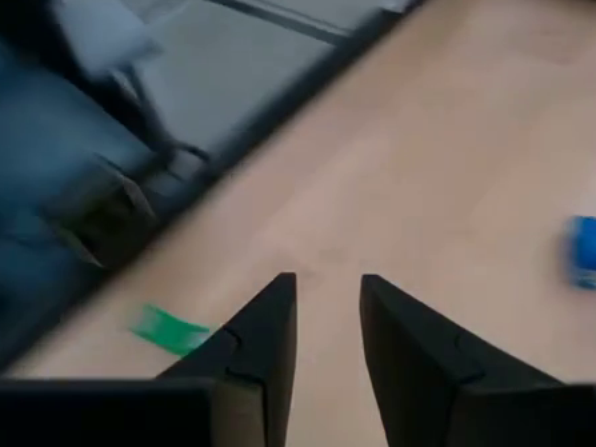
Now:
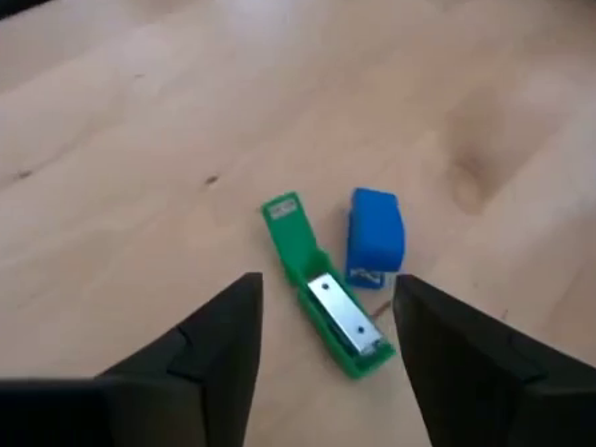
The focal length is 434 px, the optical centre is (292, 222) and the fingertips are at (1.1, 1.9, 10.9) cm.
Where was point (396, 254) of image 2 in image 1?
out of view
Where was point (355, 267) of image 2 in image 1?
[581, 275]
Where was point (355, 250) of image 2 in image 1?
[584, 261]
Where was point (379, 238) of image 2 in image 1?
out of view
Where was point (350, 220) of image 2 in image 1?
[576, 242]
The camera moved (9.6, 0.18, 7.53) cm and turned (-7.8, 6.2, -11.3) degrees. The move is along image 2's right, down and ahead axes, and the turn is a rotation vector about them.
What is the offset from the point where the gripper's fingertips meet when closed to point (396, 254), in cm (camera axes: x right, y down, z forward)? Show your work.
Same point in image 1: out of view, so can't triangulate
Estimated depth ≈ 15.7 cm
Right of the camera = (x - centre x) × depth / focal length = (396 - 292) × 15.7 / 434 = 3.8 cm
Down from the camera = (y - centre y) × depth / focal length = (254 - 222) × 15.7 / 434 = 1.2 cm
Offset = (right, down, depth) - fingertips = (3.8, 1.2, 15.7) - (1.1, 1.9, 10.9) = (2.7, -0.7, 4.8) cm
Between the fingers? no
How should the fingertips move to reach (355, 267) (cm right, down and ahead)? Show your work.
Same point in image 1: (581, 275)
Lens distortion: small
Corrected for the turn = (581, 275) rotated by (7.8, -6.2, 11.3) degrees = (505, 262)
Parallax in x = 505 - 355 = 150 px
Pixels from centre = 505 - 292 = 213 px
Depth = (focal length × move right - pixels from centre × move ahead) / parallax = (434 × 9.6 - 213 × 7.53) / 150 = (4166.4 - 1603.89) / 150 = 2562.51 / 150 = 17.1 cm
Right of the camera = (x - centre x) × depth / focal length = (355 - 292) × 17.1 / 434 = 2.5 cm
Down from the camera = (y - centre y) × depth / focal length = (267 - 222) × 17.1 / 434 = 1.8 cm
Offset = (right, down, depth) - fingertips = (2.5, 1.8, 17.1) - (1.1, 1.9, 10.9) = (1.4, -0.1, 6.2) cm
Between the fingers? no
